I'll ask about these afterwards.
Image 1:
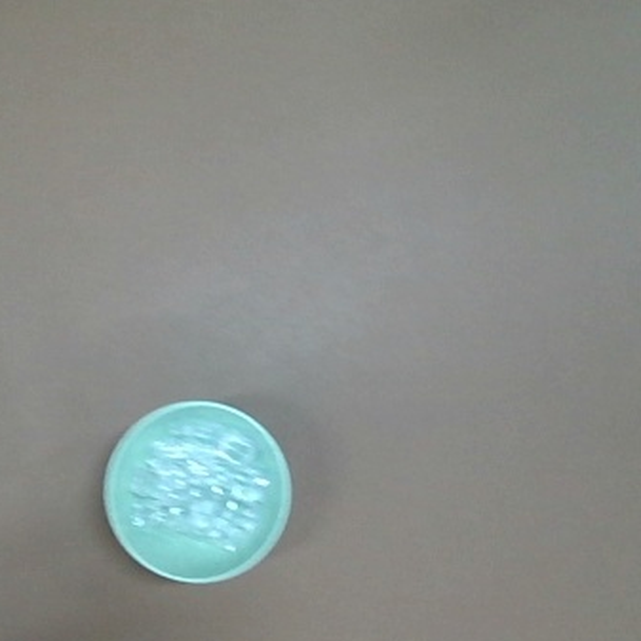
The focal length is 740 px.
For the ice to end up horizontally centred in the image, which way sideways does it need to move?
Right
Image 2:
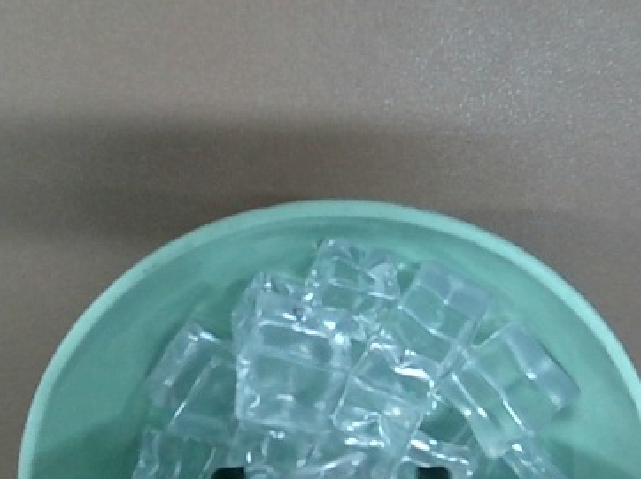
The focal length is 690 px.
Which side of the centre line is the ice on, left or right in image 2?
Right
